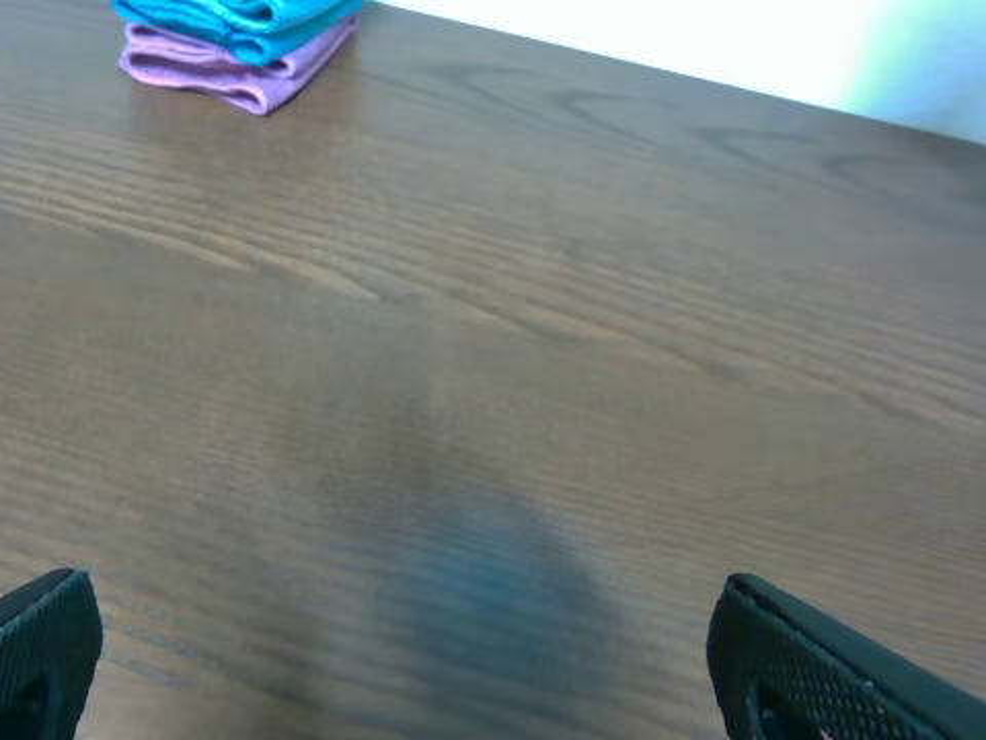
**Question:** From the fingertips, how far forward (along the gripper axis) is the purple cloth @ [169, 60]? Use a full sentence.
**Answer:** Ignoring sideways offset, the purple cloth @ [169, 60] is ahead of the fingertips along the gripper's pointing direction by 377 mm.

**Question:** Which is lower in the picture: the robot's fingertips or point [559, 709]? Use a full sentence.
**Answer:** Point [559, 709] is lower in the picture.

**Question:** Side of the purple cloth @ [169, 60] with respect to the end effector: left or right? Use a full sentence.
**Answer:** From the hand's current position, the purple cloth @ [169, 60] is to the left.

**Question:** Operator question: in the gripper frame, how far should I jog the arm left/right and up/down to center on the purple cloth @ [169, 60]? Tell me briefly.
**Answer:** Shift 141 mm to the left and 64 mm up.

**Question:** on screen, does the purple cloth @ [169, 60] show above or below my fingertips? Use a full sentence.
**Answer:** In the picture, the purple cloth @ [169, 60] is above the fingertips.

